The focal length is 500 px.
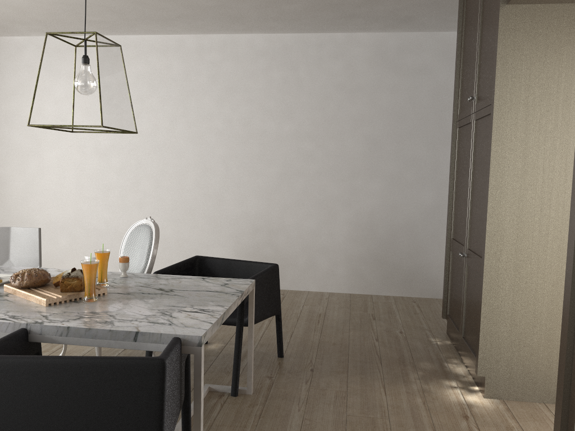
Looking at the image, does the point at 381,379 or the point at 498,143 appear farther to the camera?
the point at 381,379

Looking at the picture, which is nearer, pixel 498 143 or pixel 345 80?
pixel 498 143

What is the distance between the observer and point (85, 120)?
4863 mm

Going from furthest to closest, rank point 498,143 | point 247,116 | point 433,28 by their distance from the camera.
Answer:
1. point 247,116
2. point 433,28
3. point 498,143

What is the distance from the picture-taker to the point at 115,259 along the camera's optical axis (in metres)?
4.94

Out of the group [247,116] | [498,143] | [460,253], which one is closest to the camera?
[498,143]

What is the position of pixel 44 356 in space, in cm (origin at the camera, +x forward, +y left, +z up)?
(138, 67, -39)

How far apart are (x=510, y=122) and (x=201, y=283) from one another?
1669 millimetres

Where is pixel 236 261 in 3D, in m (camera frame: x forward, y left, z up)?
(2.94, 0.30, -0.27)

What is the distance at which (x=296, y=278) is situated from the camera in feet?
15.5

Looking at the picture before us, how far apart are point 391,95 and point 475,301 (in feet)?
7.59

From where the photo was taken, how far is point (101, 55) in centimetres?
192

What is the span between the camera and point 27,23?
442cm

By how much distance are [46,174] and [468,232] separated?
405cm

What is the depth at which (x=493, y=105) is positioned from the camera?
241 centimetres

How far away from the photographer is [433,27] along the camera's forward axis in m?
4.24

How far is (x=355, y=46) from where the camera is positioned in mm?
4464

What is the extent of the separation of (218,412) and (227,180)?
2725 millimetres

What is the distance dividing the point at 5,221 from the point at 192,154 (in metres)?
2.09

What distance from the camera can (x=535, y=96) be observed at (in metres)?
2.37

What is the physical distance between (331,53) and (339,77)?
23cm

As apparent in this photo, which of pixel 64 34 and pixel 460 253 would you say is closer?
pixel 460 253

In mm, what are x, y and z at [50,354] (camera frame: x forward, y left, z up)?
(2962, 1411, -827)
